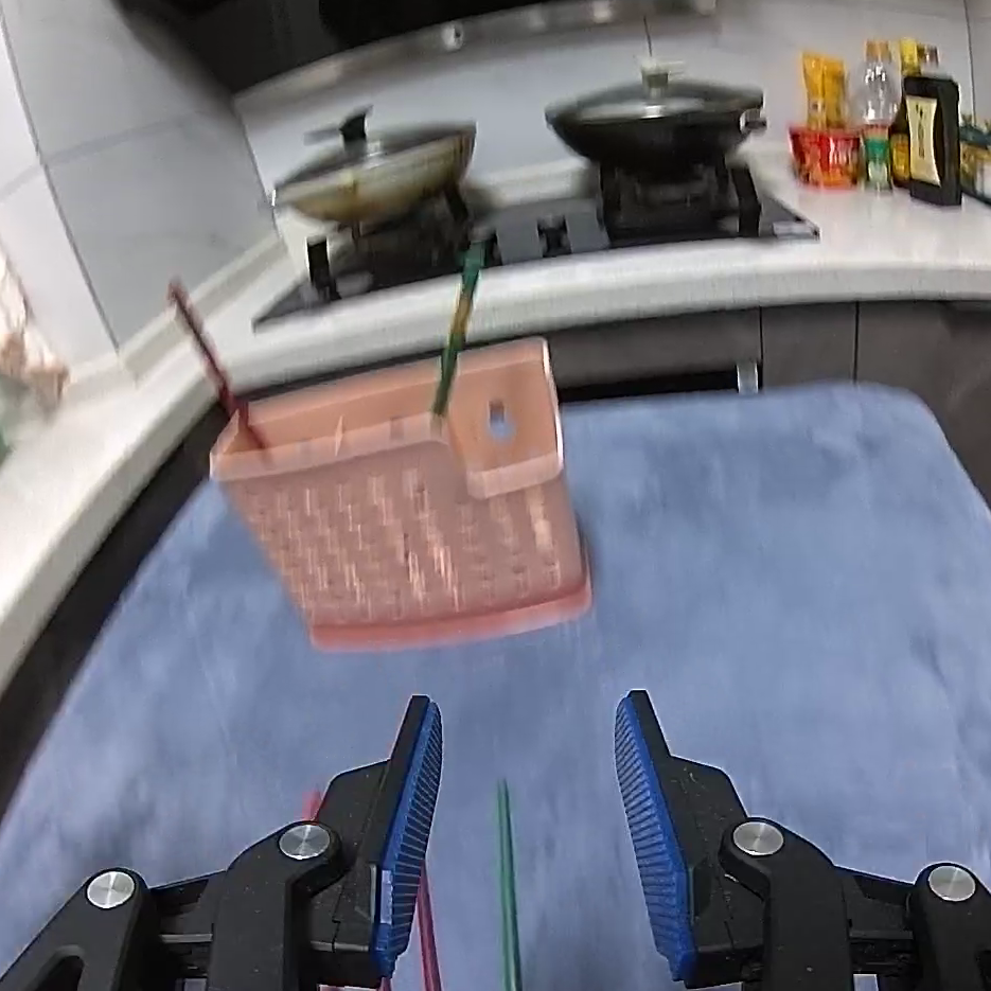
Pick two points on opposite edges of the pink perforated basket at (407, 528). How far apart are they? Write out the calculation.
Physical size ≈ 16.4 cm
Edge pixels: (371, 373), (426, 642)
Size in pixels = √((426 − 371)² + (642 − 373)²) = 275 px
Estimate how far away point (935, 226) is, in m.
0.695
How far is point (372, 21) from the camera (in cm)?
80.9
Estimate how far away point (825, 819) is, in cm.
26.4
